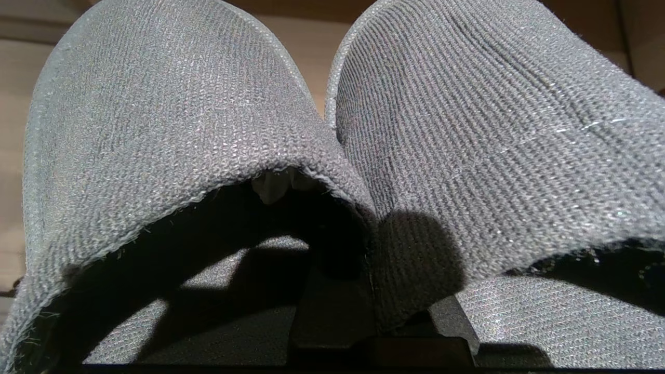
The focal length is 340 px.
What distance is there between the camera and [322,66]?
28.90 inches

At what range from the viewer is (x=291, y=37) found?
0.75 meters

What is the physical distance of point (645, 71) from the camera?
0.75 metres

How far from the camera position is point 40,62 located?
2.335 ft
